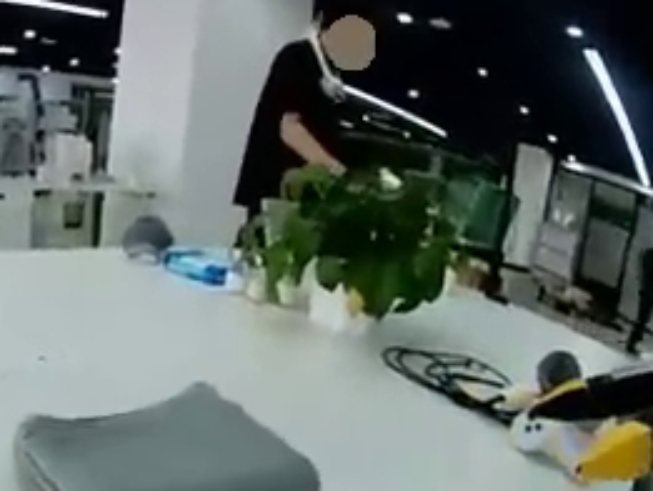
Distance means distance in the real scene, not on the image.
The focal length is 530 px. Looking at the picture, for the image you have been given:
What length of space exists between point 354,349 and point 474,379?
0.715ft

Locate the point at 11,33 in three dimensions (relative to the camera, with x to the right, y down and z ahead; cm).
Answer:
(-358.6, -289.3, 546.5)

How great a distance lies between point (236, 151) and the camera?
11.860 ft

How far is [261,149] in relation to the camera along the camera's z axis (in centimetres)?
190.5

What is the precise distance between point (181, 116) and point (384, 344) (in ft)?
9.292

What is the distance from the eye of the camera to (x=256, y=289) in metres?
1.003

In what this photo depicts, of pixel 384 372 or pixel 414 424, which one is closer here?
pixel 414 424

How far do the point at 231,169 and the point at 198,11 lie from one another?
1135 millimetres

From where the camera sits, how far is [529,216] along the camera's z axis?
22.170ft

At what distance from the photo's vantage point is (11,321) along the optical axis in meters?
0.625

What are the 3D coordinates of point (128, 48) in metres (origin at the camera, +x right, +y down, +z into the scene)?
(-1.437, -1.643, 3.881)

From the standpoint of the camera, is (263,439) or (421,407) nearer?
(263,439)

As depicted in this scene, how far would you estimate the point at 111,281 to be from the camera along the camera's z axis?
921mm

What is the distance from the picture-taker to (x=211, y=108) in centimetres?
345.7

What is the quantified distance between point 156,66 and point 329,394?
11.541ft

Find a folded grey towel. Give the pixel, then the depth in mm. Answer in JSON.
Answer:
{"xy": [163, 479], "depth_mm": 299}

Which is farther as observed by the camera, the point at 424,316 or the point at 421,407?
the point at 424,316

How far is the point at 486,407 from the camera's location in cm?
72.3
